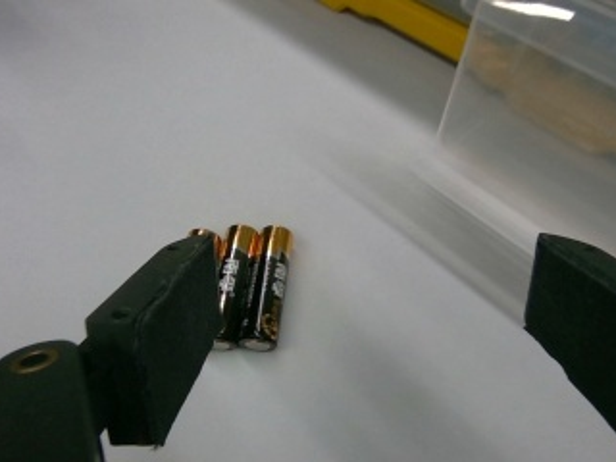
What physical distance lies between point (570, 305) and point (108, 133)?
0.221 metres

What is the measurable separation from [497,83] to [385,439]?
0.192 m

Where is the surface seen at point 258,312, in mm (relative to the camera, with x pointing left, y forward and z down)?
(18, 155, 30)

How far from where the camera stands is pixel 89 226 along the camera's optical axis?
0.190 m

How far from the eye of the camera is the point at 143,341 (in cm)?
6.5

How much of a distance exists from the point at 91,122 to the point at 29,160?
3.5 cm

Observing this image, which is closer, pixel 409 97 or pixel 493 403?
pixel 493 403

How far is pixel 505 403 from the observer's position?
144mm

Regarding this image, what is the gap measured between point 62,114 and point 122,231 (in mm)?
91

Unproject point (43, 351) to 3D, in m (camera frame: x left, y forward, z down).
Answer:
(0.039, 0.065, 0.018)

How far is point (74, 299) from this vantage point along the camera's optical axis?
170mm

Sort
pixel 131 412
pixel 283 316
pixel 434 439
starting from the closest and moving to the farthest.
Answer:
pixel 131 412 → pixel 434 439 → pixel 283 316

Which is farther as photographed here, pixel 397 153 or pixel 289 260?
pixel 397 153

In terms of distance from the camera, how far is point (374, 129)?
0.225 m

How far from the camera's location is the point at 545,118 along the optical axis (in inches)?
8.64

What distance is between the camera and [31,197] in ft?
0.653

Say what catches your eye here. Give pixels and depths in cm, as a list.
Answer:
- batteries (251, 283): 16.3 cm
- pulled-out drawer (601, 143): 20.7 cm

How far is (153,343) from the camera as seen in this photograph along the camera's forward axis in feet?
0.223
